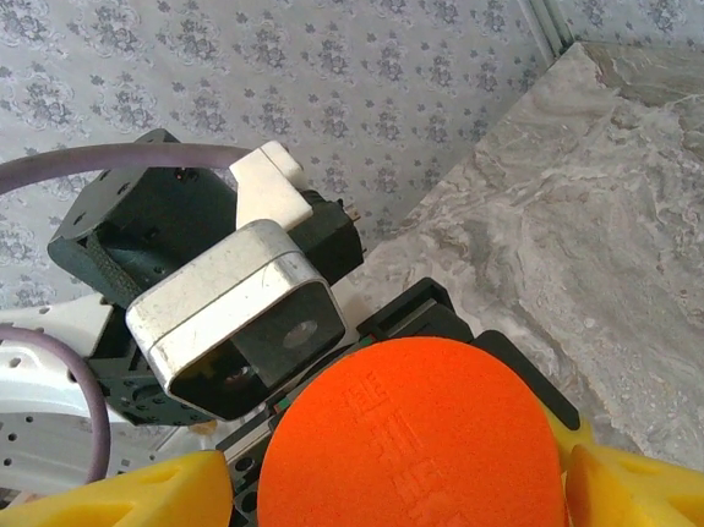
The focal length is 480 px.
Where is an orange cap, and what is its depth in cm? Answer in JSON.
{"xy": [409, 470], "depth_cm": 7.5}
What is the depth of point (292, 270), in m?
0.105
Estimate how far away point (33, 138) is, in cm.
55.7
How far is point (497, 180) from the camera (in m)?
0.663
